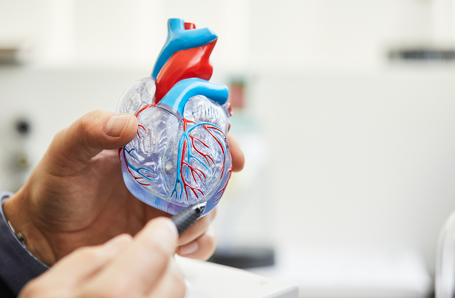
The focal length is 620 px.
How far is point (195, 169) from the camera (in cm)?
43.8
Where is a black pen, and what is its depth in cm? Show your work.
Location: (188, 217)
Opposite edges: (176, 226), (206, 202)
Size in the image = √((206 − 176)² + (226 − 202)²) = 38 px
Real size ≈ 2.5 cm
Depth = focal length × real size / size in the image = 620 × 2.5 / 38 = 40.8 cm
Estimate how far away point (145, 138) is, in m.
0.44
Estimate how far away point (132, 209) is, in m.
0.55
